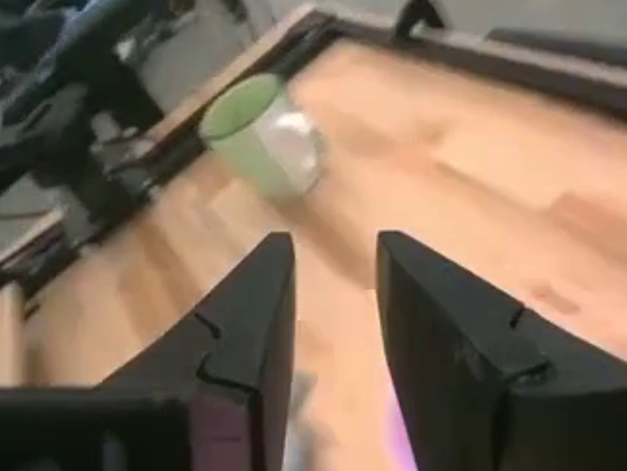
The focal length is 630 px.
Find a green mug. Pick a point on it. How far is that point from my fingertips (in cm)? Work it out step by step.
Where the fingertips would meet: pixel (334, 252), depth ≈ 10.9 cm
Green mug: pixel (257, 130), depth ≈ 55.0 cm
Ahead = object depth − fingertip depth = 55.0 − 10.9 = 44.1 cm
Right of the fingertips ≈ -2.5 cm
Down from the fingertips ≈ -3.2 cm
Total distance = √(ahead² + right² + down²) = √(44.1² + (-2.5)² + (-3.2)²) = 44.3 cm
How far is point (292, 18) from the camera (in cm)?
92.3
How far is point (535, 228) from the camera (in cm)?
43.4
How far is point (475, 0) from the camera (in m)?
2.471
